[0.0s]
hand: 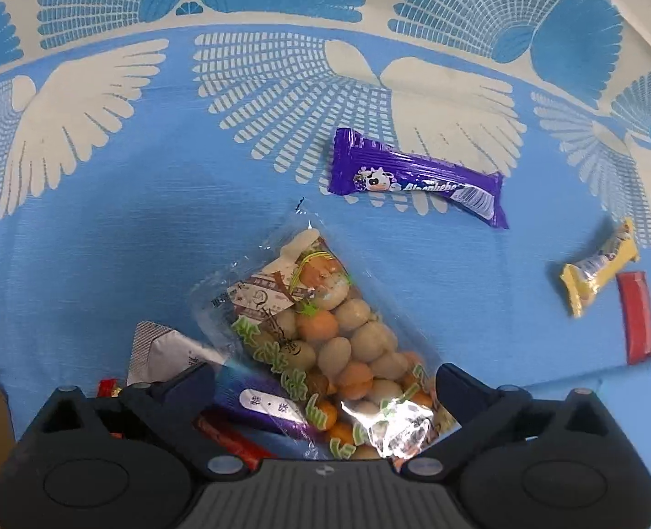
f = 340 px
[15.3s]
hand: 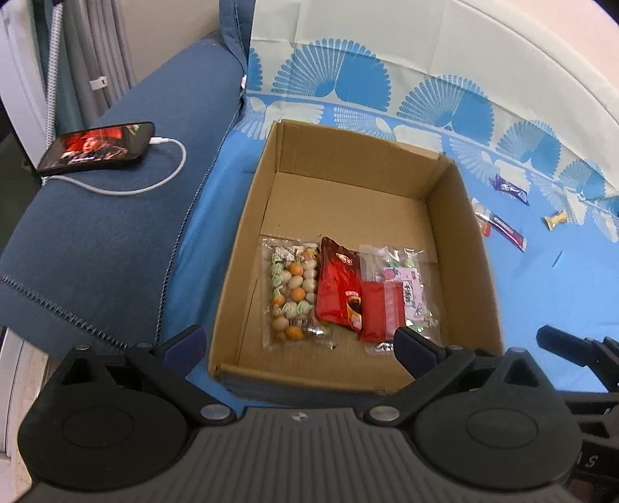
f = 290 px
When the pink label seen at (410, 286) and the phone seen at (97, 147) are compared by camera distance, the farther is the pink label.
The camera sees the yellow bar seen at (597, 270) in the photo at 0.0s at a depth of 18.5 centimetres.
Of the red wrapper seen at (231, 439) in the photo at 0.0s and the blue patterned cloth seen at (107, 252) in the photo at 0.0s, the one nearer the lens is the red wrapper.
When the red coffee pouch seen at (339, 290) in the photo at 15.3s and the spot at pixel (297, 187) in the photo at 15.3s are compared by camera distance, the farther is the spot at pixel (297, 187) in the photo at 15.3s.
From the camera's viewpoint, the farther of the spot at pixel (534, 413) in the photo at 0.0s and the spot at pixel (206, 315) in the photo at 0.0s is the spot at pixel (206, 315) in the photo at 0.0s.
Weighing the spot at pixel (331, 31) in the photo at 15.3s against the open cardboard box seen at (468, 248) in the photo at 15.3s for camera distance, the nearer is the open cardboard box seen at (468, 248) in the photo at 15.3s.
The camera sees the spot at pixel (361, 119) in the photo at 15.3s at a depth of 61.0 centimetres.
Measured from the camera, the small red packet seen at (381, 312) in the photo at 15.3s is 32.9 centimetres away.
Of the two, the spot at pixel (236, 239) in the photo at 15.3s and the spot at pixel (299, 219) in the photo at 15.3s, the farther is the spot at pixel (299, 219) in the photo at 15.3s.
